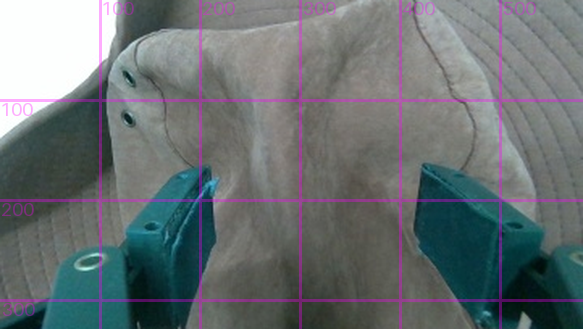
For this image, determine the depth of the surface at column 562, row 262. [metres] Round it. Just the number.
0.07
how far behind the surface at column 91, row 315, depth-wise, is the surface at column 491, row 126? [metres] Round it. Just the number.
0.07
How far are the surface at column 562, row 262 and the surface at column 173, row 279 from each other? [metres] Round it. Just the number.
0.07
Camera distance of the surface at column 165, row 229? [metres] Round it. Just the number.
0.07
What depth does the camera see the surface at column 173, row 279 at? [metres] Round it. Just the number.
0.07
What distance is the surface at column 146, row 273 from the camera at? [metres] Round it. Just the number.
0.07
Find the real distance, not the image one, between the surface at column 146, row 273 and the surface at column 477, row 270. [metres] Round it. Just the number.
0.07
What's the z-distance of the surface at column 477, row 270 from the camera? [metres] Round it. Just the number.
0.08
